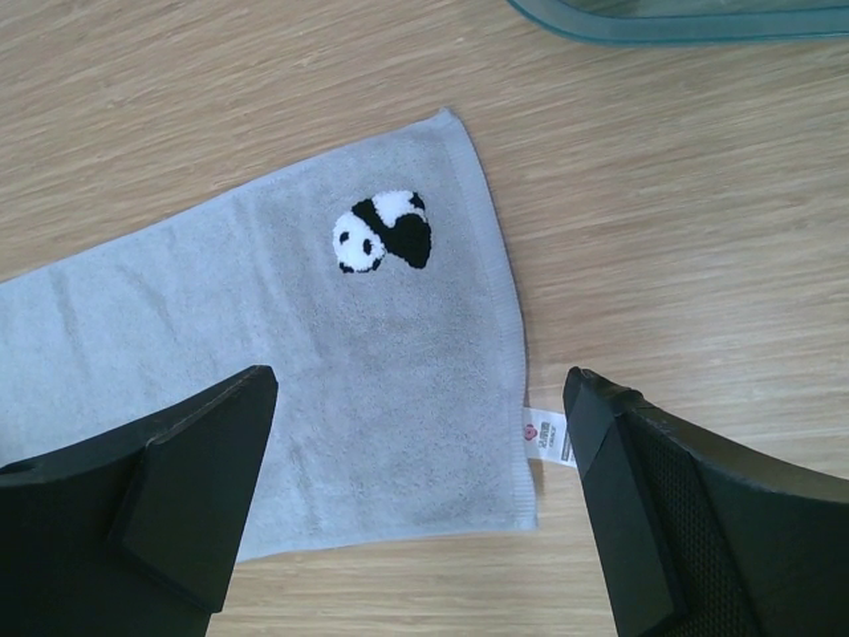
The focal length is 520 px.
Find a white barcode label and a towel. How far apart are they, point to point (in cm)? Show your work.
White barcode label: pixel (547, 441), depth ≈ 30.7 cm
Towel: pixel (349, 271), depth ≈ 33.5 cm
Gap across the image ≈ 15.9 cm
Depth gap = 33.5 - 30.7 = 2.8 cm
Straight-line distance = sqrt(gap across the image^2 + depth gap^2) = sqrt(15.9^2 + 2.8^2) = 16.1 cm
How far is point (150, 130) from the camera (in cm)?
37.3
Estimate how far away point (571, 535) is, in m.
0.307
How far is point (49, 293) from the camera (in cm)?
40.9
